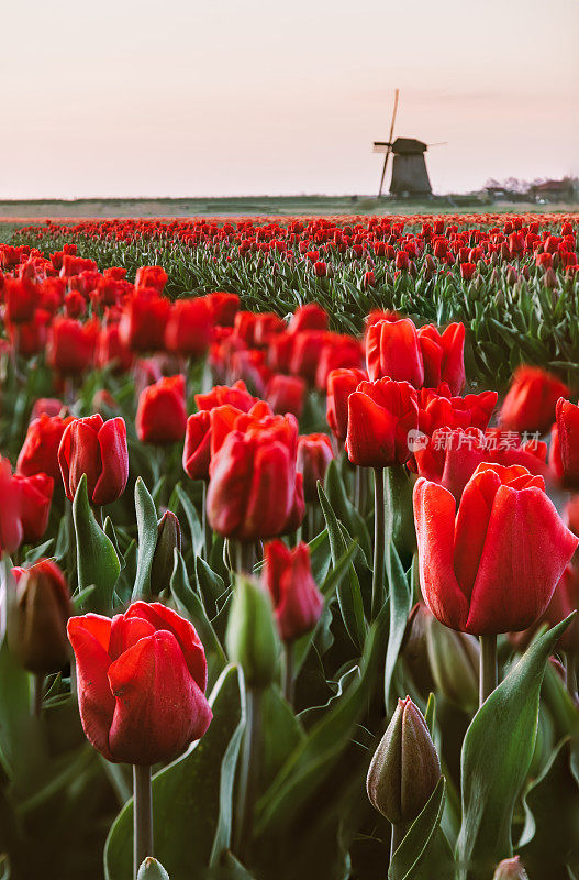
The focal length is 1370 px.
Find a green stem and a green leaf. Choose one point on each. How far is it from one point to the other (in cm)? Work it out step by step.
Green stem: at (248, 773), depth ≈ 56.6 cm
Green leaf: at (321, 744), depth ≈ 59.3 cm
Gap in the image plane ≈ 3.1 cm
Depth gap = 59.3 - 56.6 = 2.7 cm
Straight-line distance = √(gap in the image plane² + depth gap²) = √(3.1² + 2.7²) = 4.1 cm
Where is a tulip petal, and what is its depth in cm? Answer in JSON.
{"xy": [438, 553], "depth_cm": 57.0}
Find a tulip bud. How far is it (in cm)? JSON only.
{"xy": [403, 766], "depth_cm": 53.2}
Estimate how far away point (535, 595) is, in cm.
56.8
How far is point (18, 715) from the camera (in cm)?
64.8
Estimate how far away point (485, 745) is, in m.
0.566
